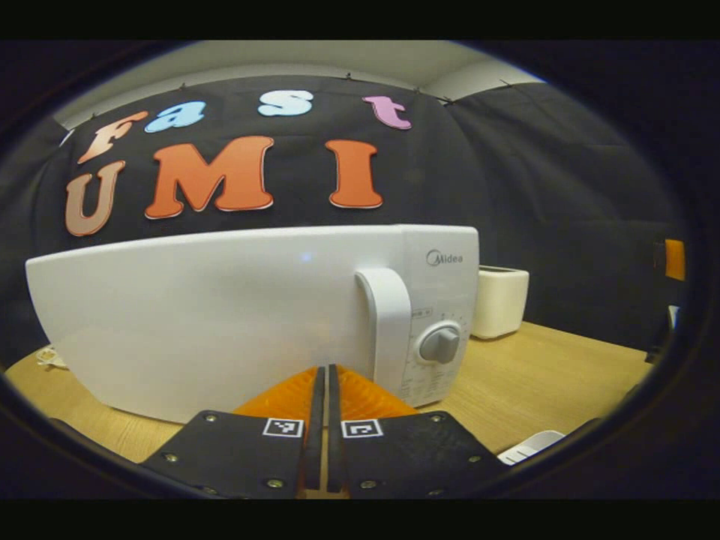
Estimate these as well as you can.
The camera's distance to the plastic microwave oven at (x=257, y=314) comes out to 5.0 in.
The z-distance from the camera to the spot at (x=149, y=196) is 18.5 in.
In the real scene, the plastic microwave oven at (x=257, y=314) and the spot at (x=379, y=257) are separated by 3.2 in, point to point.
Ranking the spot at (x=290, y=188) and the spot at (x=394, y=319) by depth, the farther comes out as the spot at (x=290, y=188).
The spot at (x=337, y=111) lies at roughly 22.8 in from the camera.
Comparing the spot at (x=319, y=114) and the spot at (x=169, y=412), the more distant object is the spot at (x=319, y=114).
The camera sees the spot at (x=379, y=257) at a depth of 5.7 in.
